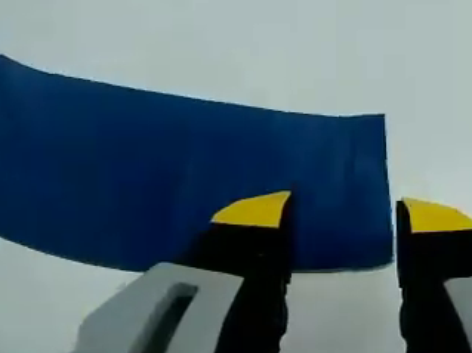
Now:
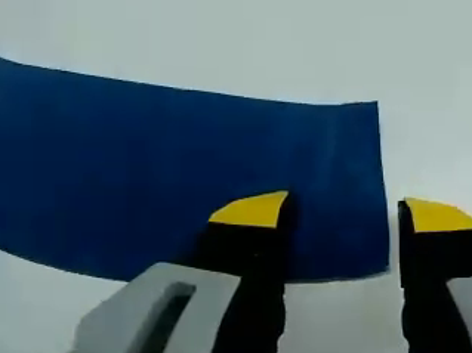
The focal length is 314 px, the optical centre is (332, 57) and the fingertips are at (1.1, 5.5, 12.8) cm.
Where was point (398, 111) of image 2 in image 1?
[402, 122]
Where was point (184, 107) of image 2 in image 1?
[197, 115]
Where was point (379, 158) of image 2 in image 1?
[383, 163]
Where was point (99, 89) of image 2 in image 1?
[116, 97]
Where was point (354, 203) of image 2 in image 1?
[360, 202]
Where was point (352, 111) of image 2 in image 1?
[359, 122]
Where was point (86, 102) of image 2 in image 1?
[103, 109]
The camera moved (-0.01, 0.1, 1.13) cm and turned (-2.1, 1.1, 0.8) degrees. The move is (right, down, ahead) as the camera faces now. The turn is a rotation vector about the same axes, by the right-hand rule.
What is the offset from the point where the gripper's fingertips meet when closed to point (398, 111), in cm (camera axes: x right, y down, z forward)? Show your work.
In image 1: (402, 122)
Lens distortion: small
Without the rotation = (402, 122) rotated by (2.1, -1.1, -0.8) degrees = (396, 109)
Disparity in x = 396 - 398 = -2 px, too small to triangulate
Depth by eye ~ 17.3 cm
Right of the camera ~ 3.8 cm
Down from the camera ~ 3.1 cm
Offset = (right, down, depth) - fingertips = (3.8, 3.1, 17.3) - (1.1, 5.5, 12.8) = (2.7, -2.4, 4.5) cm
If I closed now, would that point be between the fingertips? no
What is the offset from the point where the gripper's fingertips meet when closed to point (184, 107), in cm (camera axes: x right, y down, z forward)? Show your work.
In image 1: (197, 115)
Lens distortion: too large to triangulate
Depth by eye ~ 15.2 cm
Right of the camera ~ -7.9 cm
Down from the camera ~ 2.6 cm
Offset = (right, down, depth) - fingertips = (-7.9, 2.6, 15.2) - (1.1, 5.5, 12.8) = (-9.0, -2.9, 2.4) cm
If I closed now, would that point be between the fingertips? no
